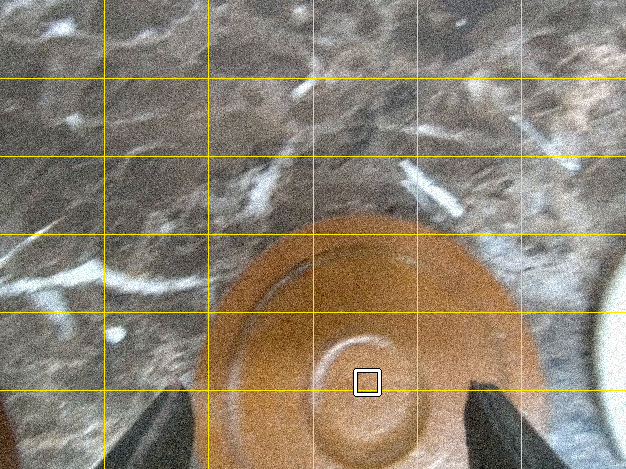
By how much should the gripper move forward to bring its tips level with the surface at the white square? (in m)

about 0.028 m

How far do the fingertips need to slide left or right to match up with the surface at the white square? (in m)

right 0.013 m

